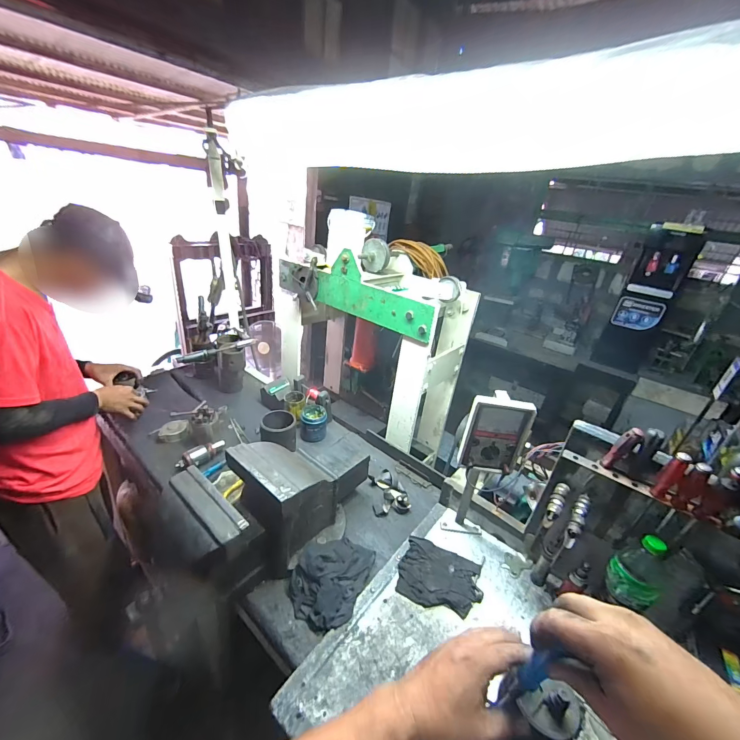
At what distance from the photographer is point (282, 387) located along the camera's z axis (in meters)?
1.347

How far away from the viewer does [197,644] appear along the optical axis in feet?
3.792

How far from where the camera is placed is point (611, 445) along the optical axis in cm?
63.4

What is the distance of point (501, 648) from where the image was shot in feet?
1.258

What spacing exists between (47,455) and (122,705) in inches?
32.76

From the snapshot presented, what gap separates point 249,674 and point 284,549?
79.9 cm

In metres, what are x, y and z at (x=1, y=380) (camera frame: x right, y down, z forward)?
(-0.820, 0.024, 0.744)

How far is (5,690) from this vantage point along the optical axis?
3.780ft

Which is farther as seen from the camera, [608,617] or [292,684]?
[292,684]

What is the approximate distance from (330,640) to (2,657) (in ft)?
4.770

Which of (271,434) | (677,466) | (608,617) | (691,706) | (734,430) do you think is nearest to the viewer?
(691,706)

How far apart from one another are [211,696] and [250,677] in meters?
0.127

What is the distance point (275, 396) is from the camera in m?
1.301

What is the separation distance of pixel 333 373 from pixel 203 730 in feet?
4.784

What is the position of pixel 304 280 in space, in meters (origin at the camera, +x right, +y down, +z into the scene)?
(-0.265, -0.360, 1.348)

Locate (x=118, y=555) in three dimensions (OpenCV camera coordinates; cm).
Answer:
(-83.4, 61.7, 110.8)

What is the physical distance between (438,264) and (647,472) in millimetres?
978

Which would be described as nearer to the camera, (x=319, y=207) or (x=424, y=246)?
(x=424, y=246)

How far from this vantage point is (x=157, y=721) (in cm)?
104.7

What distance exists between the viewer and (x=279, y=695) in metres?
0.575

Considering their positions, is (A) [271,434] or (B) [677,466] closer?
(B) [677,466]

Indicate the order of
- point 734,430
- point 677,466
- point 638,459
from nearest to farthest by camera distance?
1. point 677,466
2. point 638,459
3. point 734,430

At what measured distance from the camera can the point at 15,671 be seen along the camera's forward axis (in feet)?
3.921
